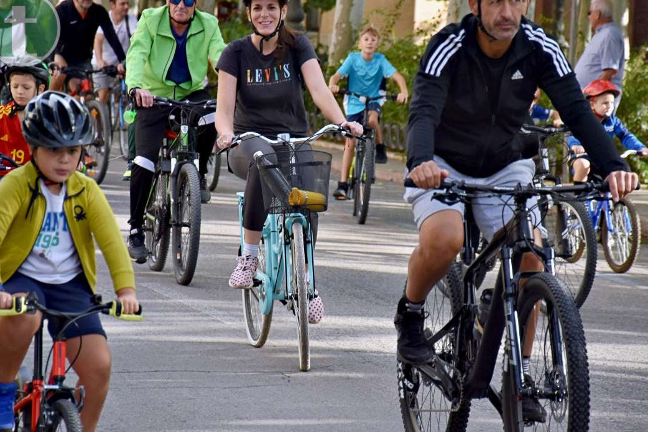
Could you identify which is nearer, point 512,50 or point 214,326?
point 512,50

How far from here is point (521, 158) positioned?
10843mm

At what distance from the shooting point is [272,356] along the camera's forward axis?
14.4 m

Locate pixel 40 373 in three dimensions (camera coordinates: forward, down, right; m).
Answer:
(8.73, 0.51, -0.92)

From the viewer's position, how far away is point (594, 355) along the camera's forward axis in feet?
49.2

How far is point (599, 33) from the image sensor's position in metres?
27.2

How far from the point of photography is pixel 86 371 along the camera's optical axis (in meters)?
8.87

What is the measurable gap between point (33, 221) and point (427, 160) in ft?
4.68

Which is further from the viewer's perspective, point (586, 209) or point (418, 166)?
point (586, 209)

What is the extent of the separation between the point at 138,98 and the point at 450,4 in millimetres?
22077

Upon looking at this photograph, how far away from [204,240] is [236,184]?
964cm

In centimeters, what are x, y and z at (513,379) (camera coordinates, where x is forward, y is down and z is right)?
(899, 55, 63)

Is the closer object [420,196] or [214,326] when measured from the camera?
[420,196]

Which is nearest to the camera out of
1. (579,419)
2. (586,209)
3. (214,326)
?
(579,419)

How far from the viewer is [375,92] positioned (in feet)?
98.3

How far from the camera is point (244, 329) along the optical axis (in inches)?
624

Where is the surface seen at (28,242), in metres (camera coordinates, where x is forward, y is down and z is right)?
(8.97, 0.09, -0.99)

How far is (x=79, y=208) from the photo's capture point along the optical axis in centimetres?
908

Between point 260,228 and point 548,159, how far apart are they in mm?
7798

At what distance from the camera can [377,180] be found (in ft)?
116

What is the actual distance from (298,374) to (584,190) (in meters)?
4.72

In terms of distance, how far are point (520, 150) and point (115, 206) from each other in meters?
16.5

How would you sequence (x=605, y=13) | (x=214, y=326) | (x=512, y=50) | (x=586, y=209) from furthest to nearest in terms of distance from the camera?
(x=605, y=13), (x=586, y=209), (x=214, y=326), (x=512, y=50)
